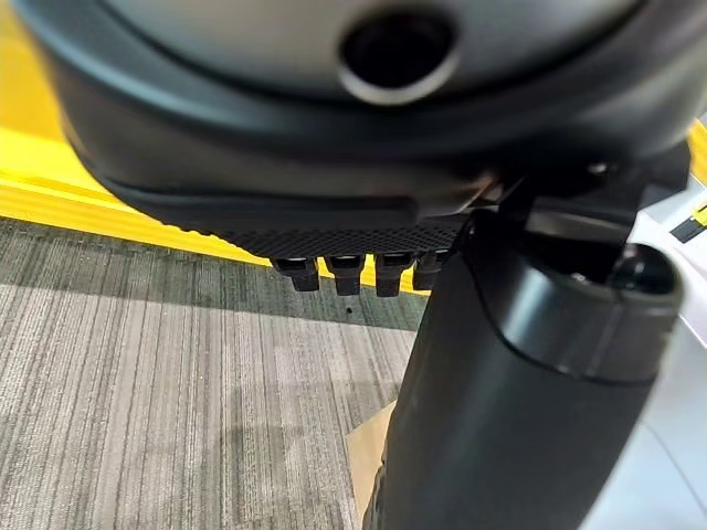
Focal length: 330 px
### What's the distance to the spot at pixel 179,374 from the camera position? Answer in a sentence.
The depth of the spot at pixel 179,374 is 48.7 cm.

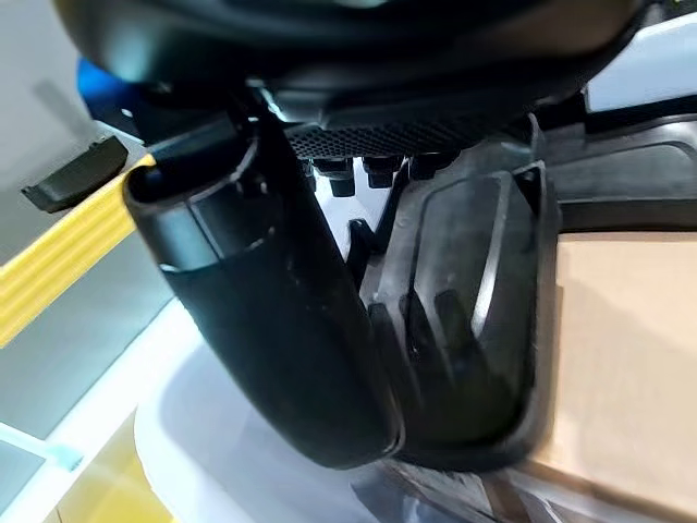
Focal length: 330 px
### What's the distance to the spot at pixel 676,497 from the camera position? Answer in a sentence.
The depth of the spot at pixel 676,497 is 12.7 cm.

